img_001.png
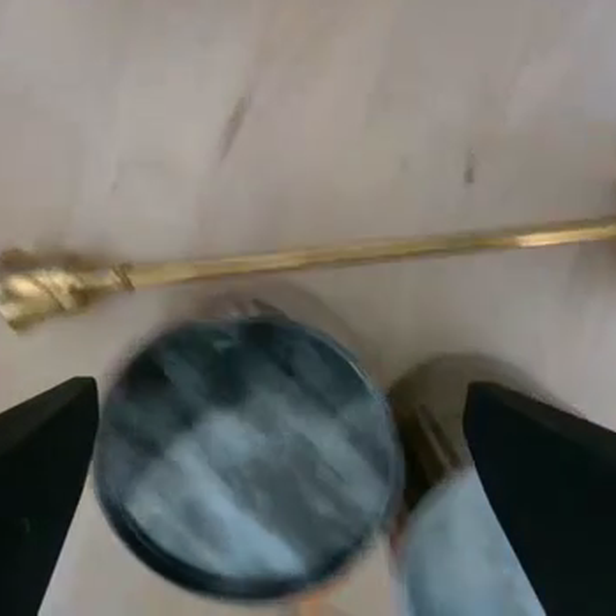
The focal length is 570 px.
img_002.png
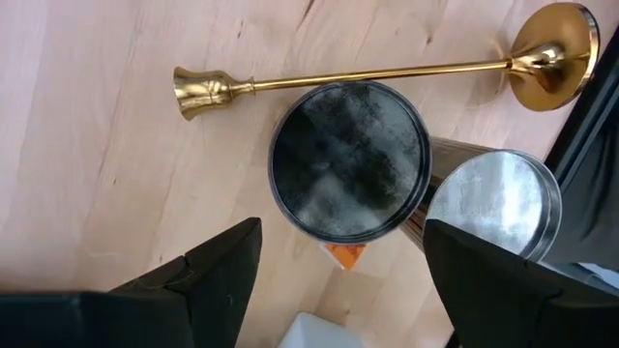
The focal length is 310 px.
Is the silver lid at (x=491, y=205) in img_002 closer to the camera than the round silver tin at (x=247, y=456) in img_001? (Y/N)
N

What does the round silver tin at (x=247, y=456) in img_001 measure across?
3.0 inches

